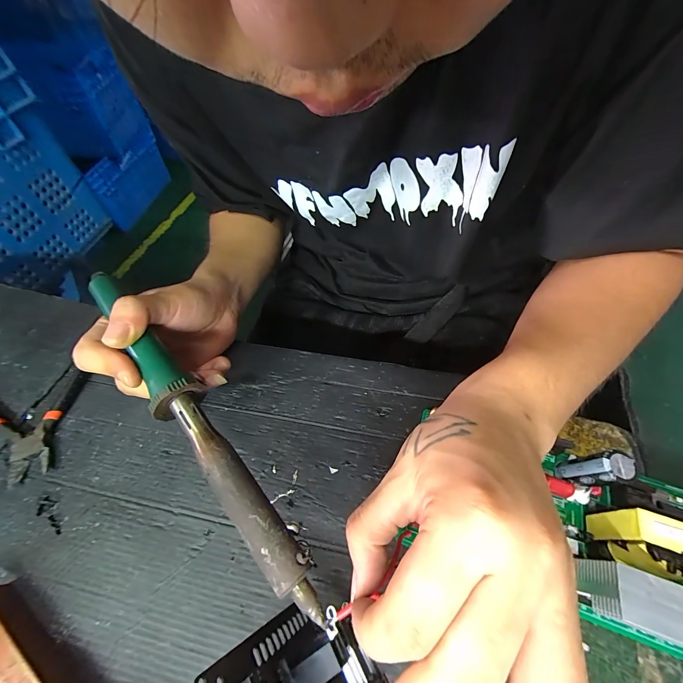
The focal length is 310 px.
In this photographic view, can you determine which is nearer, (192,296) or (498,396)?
(498,396)

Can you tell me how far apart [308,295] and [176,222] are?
1546 mm

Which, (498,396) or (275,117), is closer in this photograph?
(498,396)

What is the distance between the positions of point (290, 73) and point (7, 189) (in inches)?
22.36

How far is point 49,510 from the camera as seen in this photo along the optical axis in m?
0.226

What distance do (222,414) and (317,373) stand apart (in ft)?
0.286

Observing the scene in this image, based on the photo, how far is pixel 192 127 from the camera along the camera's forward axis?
0.281 metres

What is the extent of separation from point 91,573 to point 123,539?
0.023 m

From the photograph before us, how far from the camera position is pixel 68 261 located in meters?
0.535

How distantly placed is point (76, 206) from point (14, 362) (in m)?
0.364

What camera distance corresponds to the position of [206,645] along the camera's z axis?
0.590 feet

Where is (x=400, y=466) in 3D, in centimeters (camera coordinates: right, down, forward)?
(3.0, 6.4, 15.7)

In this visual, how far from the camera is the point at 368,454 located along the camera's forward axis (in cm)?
23.7

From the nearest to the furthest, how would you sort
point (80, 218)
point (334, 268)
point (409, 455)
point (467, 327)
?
point (409, 455) < point (467, 327) < point (334, 268) < point (80, 218)

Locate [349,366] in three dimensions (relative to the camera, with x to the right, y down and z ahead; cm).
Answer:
(0.7, 2.3, 28.0)

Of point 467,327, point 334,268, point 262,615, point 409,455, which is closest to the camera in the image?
point 409,455

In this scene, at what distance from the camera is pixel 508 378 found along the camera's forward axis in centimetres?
17.7

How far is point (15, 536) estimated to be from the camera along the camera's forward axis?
0.715 ft

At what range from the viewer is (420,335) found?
369 mm

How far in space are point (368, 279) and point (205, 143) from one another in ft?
0.723

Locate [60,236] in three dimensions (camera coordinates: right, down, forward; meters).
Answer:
(-0.466, -0.173, 0.509)

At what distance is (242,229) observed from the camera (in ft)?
1.223

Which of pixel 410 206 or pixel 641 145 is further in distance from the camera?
pixel 410 206
